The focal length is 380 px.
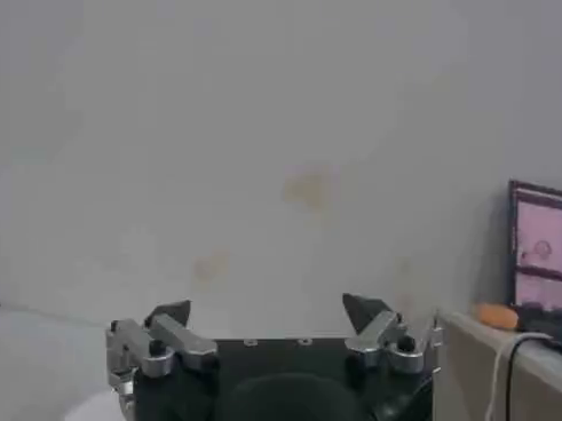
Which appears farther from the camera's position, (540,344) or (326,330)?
(326,330)

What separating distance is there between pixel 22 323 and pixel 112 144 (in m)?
0.33

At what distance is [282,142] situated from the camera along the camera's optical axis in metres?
0.63

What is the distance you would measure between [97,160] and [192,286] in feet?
0.86

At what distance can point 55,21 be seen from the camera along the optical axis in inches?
23.35

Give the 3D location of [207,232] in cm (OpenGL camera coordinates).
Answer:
(-12.4, -3.7, -63.1)

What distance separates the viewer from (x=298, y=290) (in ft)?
2.13

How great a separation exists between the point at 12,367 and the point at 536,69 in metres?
0.91

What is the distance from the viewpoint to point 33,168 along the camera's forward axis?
24.25 inches

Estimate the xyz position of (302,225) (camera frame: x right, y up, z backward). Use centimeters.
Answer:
(3.5, -2.6, -64.2)

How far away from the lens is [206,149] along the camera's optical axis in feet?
2.03

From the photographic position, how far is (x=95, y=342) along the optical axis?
0.57 metres

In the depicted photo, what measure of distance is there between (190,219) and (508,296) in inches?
20.99

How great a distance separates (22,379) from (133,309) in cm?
20.2

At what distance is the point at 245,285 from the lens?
2.108ft

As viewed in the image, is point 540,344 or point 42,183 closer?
point 540,344

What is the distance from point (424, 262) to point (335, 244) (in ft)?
0.51

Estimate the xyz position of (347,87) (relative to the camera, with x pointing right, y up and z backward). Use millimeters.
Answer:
(107, 200, -631)

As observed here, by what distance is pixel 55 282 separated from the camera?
0.62 metres

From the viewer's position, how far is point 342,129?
0.64 m

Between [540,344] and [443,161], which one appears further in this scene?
[443,161]
